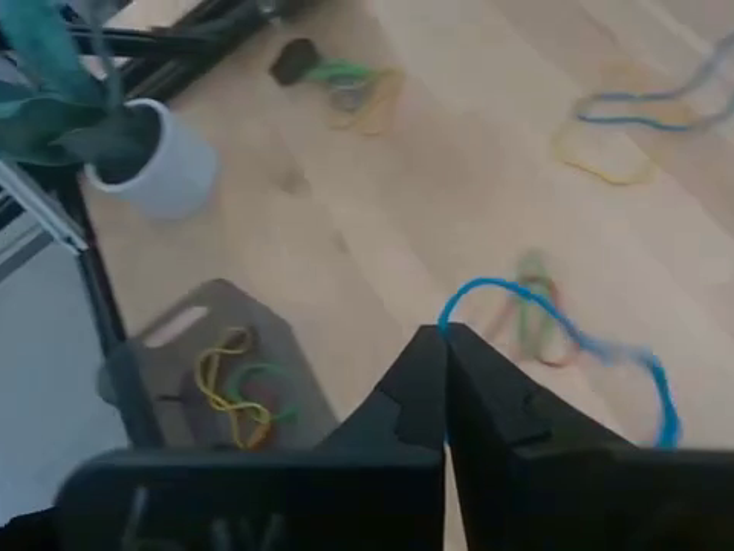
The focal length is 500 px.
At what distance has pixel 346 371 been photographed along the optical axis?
0.400m

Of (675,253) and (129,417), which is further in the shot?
(129,417)

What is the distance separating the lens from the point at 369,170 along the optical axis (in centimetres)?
44.9

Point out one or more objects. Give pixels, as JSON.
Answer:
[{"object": "blue band", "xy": [566, 337]}]

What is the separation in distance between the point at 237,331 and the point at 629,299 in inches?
12.24

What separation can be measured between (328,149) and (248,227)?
10.5cm

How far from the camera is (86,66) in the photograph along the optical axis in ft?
1.322

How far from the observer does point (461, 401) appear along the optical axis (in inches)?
3.19

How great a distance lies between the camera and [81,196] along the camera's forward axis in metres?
0.568

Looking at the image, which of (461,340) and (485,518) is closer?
(485,518)

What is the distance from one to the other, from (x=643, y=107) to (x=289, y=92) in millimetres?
326

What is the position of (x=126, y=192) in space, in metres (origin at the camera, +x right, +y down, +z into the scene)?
(-0.217, -0.075, 0.454)

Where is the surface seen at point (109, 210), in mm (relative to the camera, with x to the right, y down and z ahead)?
(-279, -71, 545)

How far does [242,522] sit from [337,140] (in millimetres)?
460

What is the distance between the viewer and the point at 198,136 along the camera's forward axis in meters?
0.504

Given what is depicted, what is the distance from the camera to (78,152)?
38.8cm

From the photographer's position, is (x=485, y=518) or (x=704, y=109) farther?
(x=704, y=109)

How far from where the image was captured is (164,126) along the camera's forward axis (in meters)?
0.450
